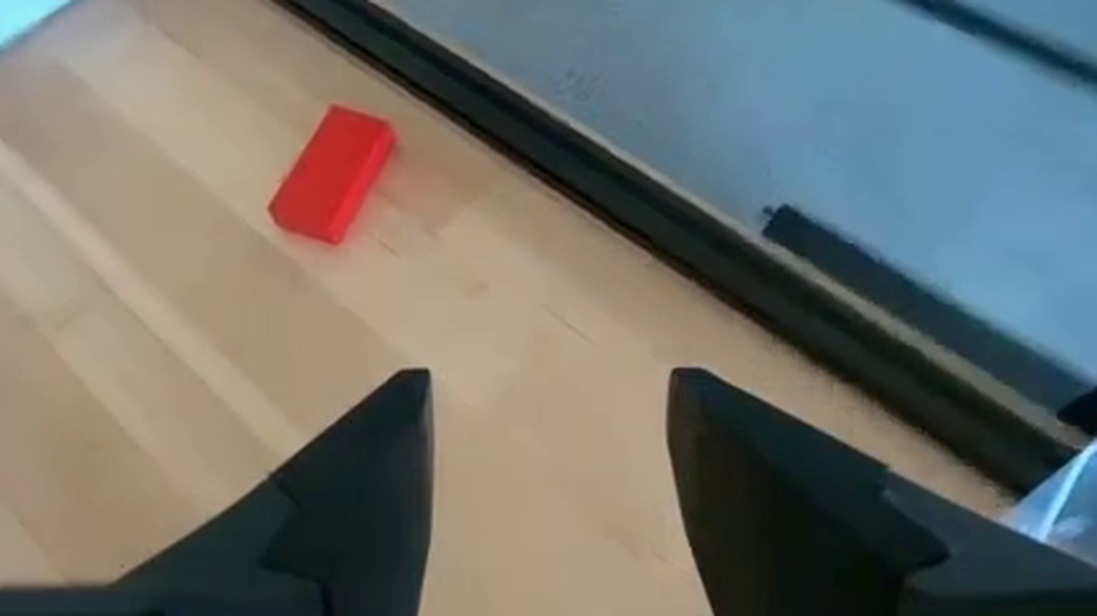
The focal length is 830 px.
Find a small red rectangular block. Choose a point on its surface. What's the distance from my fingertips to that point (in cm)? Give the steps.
Where the fingertips would meet: at (564, 409), depth ≈ 10.9 cm
Small red rectangular block: at (333, 173), depth ≈ 36.0 cm
Forward = object depth - fingertip depth = 36.0 - 10.9 = 25.1 cm
Right of the fingertips ≈ -7.7 cm
Down from the fingertips ≈ -6.0 cm
Straight-line distance = √(forward² + right² + down²) = √(25.1² + (-7.7)² + (-6.0)²) = 26.9 cm
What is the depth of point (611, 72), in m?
1.487
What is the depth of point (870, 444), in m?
0.301
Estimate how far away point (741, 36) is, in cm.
151.9
